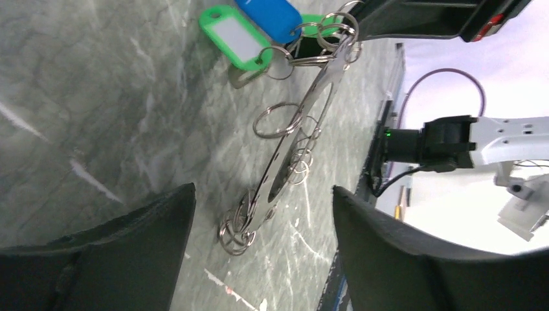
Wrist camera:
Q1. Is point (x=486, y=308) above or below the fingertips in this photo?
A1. In the photo, point (x=486, y=308) is below the fingertips.

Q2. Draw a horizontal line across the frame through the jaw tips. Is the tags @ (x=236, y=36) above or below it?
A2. In the frame, the tags @ (x=236, y=36) is above the jaw tips.

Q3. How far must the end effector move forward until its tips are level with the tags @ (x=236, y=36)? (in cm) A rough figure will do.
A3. 7 cm or so.

